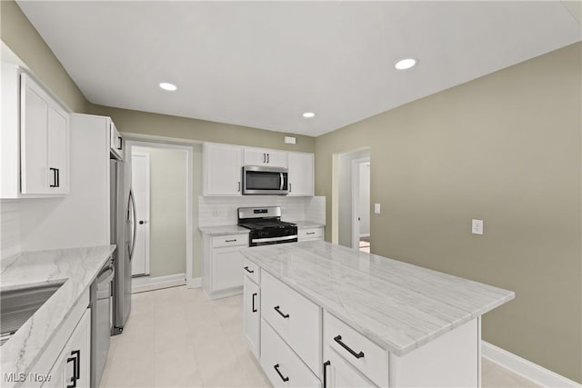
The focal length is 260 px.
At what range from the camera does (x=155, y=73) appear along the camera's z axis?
89.3 inches

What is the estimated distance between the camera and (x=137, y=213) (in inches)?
156

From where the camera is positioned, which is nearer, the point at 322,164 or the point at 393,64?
the point at 393,64

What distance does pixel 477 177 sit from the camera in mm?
2299

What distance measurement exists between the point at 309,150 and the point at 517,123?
9.86 ft

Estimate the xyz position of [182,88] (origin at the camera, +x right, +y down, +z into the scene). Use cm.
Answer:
(-110, -106, 259)

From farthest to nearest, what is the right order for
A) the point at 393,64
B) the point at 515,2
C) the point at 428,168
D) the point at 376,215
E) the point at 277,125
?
the point at 277,125 → the point at 376,215 → the point at 428,168 → the point at 393,64 → the point at 515,2

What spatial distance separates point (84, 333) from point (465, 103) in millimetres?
3367

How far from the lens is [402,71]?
7.30ft

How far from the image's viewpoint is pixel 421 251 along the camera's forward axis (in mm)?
2773

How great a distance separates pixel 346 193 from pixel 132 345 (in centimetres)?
427

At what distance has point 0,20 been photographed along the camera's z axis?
1.27 meters

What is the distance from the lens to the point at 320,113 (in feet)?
11.0

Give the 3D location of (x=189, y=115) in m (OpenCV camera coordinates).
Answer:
(-1.38, -1.06, 3.49)

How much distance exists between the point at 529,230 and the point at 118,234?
352cm

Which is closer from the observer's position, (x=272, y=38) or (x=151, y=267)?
(x=272, y=38)

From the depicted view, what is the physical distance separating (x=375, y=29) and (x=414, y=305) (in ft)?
5.40

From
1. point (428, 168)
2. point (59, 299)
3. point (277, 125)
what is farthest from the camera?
point (277, 125)

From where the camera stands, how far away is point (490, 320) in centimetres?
223

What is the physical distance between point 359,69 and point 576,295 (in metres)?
2.28

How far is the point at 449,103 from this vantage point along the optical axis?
254 centimetres

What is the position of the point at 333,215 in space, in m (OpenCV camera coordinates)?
(0.71, 0.37, 4.34)

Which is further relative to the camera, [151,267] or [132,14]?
[151,267]
